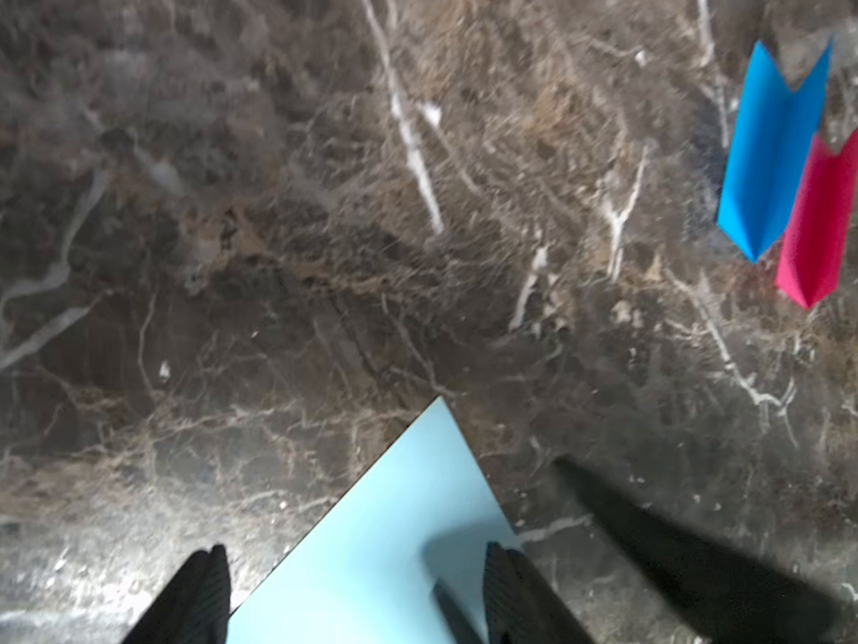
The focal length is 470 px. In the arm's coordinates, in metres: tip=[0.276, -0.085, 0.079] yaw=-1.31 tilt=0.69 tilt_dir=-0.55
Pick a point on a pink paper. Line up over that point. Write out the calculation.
Pink paper: pixel (820, 219)
Where the gripper would land: (260, 474)
Gap right in the image ≈ 0.422 m
Gap up in the image ≈ 0.105 m
Image right, in the arm's axes = (cos(yaw), sin(yaw)) = (cos(-1.31), sin(-1.31)) = (0.258, -0.966)
Image up, in the arm's axes = (-sin(yaw), cos(yaw)) = (0.966, 0.258)
Move = gap right × image right + gap up × image up = 0.422 × (0.258, -0.966) + 0.105 × (0.966, 0.258) = (0.210, -0.381) m
Target = tip + move = (0.276, -0.085) + (0.210, -0.381) = (0.486, -0.466) m
Length of the move = √(0.210² + (-0.381)²) = 0.435 m
Lined up to begin with (within 0.02 m)? 0.435 ≥ 0.02, so no
